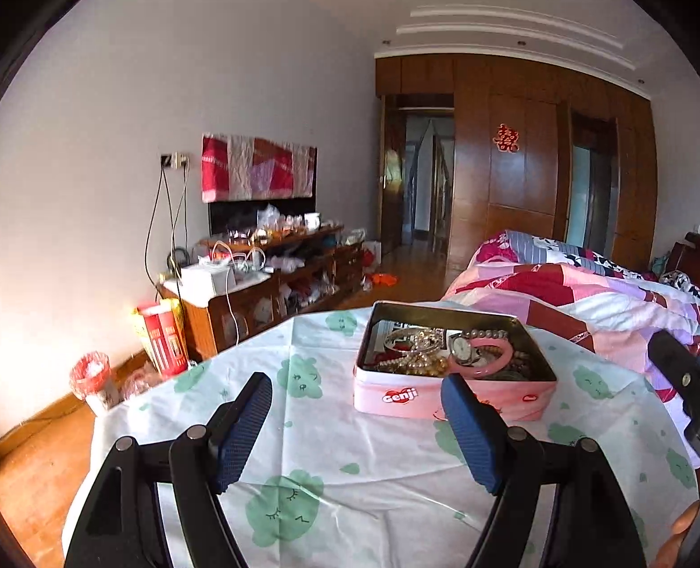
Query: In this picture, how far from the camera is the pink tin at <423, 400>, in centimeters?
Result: 21.7 centimeters
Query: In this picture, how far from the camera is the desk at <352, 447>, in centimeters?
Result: 19.2 centimeters
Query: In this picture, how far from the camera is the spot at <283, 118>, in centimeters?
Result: 173.3 centimeters
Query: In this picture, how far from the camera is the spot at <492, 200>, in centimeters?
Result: 266.6 centimeters
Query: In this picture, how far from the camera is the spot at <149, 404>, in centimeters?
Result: 20.0 centimeters
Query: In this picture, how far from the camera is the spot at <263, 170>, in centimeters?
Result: 148.2 centimeters
